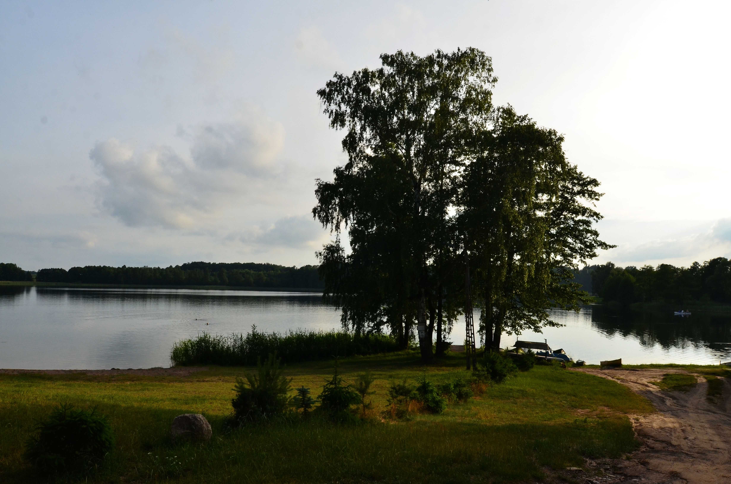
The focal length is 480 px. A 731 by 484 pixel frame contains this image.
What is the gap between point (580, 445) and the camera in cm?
929

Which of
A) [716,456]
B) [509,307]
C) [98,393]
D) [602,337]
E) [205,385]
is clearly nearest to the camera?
[716,456]

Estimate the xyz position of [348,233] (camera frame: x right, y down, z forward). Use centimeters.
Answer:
(-90, -47, 2553)

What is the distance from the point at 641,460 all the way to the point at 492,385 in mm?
8675

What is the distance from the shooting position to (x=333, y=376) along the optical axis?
11.0m

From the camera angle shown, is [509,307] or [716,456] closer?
[716,456]

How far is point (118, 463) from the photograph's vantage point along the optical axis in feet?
23.1

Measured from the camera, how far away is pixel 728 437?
36.8ft

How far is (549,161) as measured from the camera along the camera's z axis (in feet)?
78.3

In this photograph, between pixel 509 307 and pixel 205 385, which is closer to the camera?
pixel 205 385

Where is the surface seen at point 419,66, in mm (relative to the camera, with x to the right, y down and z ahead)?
(2838, -9280, 25141)

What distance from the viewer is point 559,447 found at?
29.5 ft

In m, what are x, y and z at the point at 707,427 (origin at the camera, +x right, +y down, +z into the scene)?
(8.76, 4.76, 12.20)

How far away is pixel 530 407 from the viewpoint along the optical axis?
14383 mm

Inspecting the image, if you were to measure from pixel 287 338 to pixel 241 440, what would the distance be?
22600 mm

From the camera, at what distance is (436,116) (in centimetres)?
2494

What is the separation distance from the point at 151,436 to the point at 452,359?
21.2 meters

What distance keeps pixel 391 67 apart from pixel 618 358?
22.9m

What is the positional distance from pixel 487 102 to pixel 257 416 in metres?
21.5

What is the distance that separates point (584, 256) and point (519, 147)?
34.8 ft

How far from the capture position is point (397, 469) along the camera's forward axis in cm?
711

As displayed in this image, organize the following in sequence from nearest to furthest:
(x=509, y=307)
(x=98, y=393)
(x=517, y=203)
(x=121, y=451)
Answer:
(x=121, y=451)
(x=98, y=393)
(x=517, y=203)
(x=509, y=307)

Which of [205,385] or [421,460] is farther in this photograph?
[205,385]
